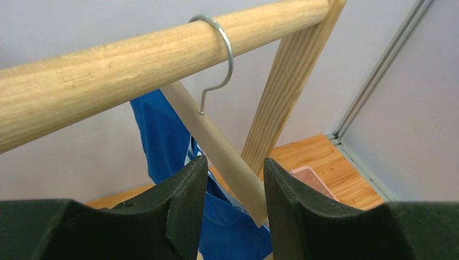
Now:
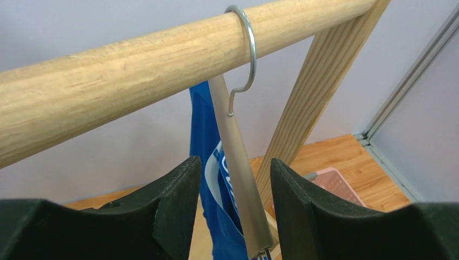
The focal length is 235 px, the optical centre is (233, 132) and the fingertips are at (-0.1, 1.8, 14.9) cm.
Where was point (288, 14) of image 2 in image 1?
[251, 22]
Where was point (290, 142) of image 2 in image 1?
[264, 140]
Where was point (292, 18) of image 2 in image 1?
[255, 25]
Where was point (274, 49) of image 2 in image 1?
[240, 51]
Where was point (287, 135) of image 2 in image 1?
[261, 134]
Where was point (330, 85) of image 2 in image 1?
[297, 85]
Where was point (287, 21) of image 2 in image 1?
[251, 28]
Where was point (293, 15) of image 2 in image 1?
[256, 23]
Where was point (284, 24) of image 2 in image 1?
[248, 30]
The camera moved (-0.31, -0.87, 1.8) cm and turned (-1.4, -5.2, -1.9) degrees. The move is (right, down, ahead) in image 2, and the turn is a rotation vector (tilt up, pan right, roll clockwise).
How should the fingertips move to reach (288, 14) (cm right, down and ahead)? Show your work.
In image 1: (251, 22)
Lens distortion: small, but there's too little parallax to triangulate reliably
Depth ≈ 13.4 cm
Right of the camera = (x − centre x) × depth ÷ focal length = (288 − 233) × 13.4 ÷ 235 = 3.1 cm
Down from the camera = (y − centre y) × depth ÷ focal length = (14 − 132) × 13.4 ÷ 235 = -6.7 cm
From the fingertips = (right, down, depth) − fingertips = (3.1, -6.7, 13.4) − (-0.1, 1.8, 14.9) = (3.2, -8.5, -1.5) cm
If I closed now, would that point be between the fingertips? no
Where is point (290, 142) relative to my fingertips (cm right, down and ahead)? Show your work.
In image 1: (264, 140)
Lens distortion: small
Corrected for the turn = (264, 140) rotated by (1.4, 5.2, 1.9) degrees = (286, 136)
Parallax in y = 136 − 142 = -6 px, too small to triangulate
Depth ≈ 35.0 cm
Right of the camera = (x − centre x) × depth ÷ focal length = (290 − 233) × 35.0 ÷ 235 = 8.5 cm
Down from the camera = (y − centre y) × depth ÷ focal length = (142 − 132) × 35.0 ÷ 235 = 1.5 cm
From the fingertips = (right, down, depth) − fingertips = (8.5, 1.5, 35.0) − (-0.1, 1.8, 14.9) = (8.6, -0.3, 20.1) cm
If I closed now, would that point be between the fingertips? no
